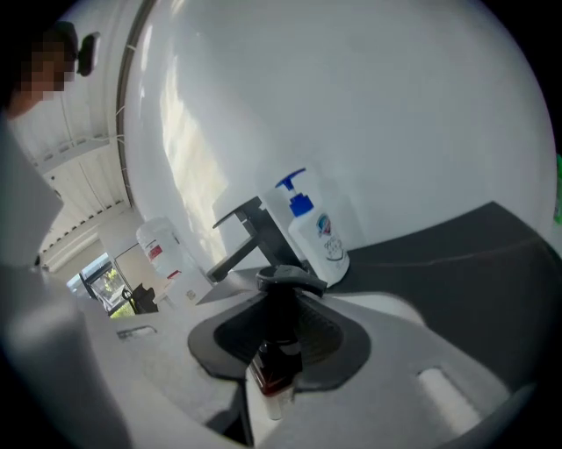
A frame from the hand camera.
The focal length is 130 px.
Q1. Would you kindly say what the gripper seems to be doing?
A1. It seems to be picking up or placing a dark bottle held between its jaws.

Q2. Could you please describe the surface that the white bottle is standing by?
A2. It is a dark, flat surface next to a glossy white wall.

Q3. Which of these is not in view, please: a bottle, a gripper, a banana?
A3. Banana

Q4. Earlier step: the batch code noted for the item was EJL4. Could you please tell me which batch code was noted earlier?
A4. Batch code EJL4

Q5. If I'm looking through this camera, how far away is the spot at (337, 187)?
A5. The depth is 21.0cm.

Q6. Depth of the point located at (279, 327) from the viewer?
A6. Roughly 9.8cm from the viewpoint.

